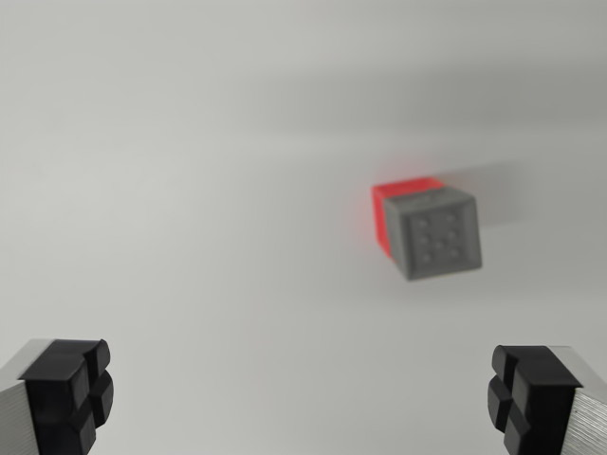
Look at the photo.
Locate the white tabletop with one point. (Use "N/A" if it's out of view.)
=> (190, 190)
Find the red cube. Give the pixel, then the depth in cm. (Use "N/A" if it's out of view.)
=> (392, 206), 36.0 centimetres
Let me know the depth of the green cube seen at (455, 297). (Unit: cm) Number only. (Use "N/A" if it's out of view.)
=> N/A
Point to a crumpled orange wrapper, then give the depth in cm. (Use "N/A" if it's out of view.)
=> N/A
